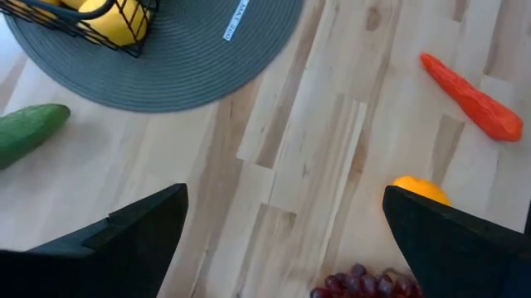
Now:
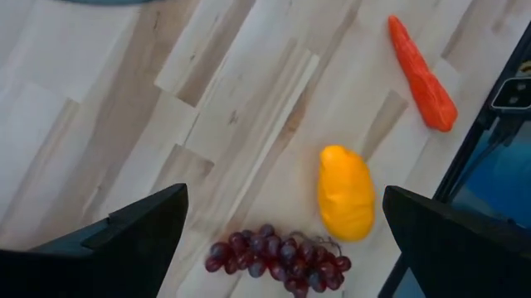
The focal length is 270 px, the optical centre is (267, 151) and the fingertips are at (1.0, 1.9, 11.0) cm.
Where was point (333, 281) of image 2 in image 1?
out of view
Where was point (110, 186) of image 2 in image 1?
[214, 250]
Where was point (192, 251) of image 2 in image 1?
out of view
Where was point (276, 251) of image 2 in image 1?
[374, 289]
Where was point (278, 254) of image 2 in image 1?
[376, 292]
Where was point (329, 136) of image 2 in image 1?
[396, 169]
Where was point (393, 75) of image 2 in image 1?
[441, 101]
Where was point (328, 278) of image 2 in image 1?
out of view
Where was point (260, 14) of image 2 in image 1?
[308, 83]
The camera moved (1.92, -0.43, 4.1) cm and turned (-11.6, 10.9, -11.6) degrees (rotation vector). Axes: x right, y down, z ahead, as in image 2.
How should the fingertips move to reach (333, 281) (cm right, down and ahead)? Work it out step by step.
In image 1: out of view, so can't triangulate
Depth by eye ≈ 27.6 cm
Right of the camera ≈ 6.9 cm
Down from the camera ≈ 13.4 cm
Offset = (right, down, depth) - fingertips = (6.9, 13.4, 27.6) - (1.0, 1.9, 11.0) = (5.9, 11.5, 16.6) cm
Would the fingertips close on that exact spot? no
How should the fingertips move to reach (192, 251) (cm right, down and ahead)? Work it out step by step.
In image 1: out of view, so can't triangulate
Depth by eye ≈ 27.9 cm
Right of the camera = (x - centre x) × depth / focal length = (192 - 267) × 27.9 / 270 = -7.8 cm
Down from the camera = (y - centre y) × depth / focal length = (251 - 151) × 27.9 / 270 = 10.3 cm
Offset = (right, down, depth) - fingertips = (-7.8, 10.3, 27.9) - (1.0, 1.9, 11.0) = (-8.8, 8.4, 16.9) cm
Would the fingertips close on that exact spot? no
